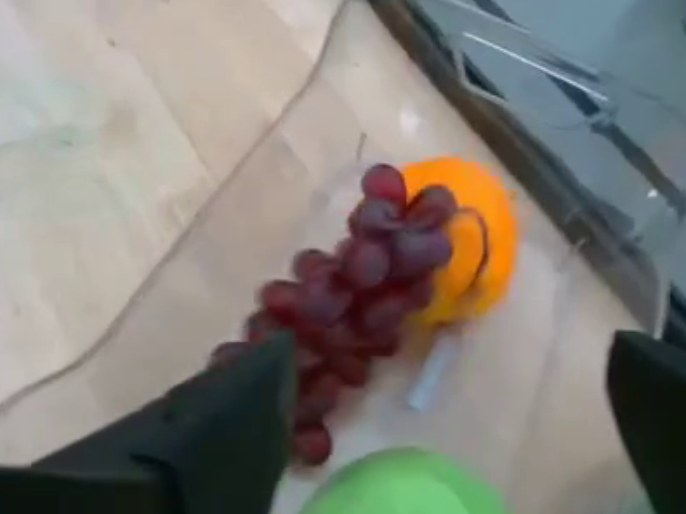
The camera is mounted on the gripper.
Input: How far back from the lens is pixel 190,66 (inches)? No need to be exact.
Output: 14 in
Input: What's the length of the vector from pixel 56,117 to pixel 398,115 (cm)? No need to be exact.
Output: 19 cm
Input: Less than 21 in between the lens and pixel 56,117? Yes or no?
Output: Yes
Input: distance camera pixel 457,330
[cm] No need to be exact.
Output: 28 cm
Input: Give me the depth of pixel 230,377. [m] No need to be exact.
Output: 0.08 m
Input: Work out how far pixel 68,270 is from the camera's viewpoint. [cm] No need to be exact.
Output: 27 cm
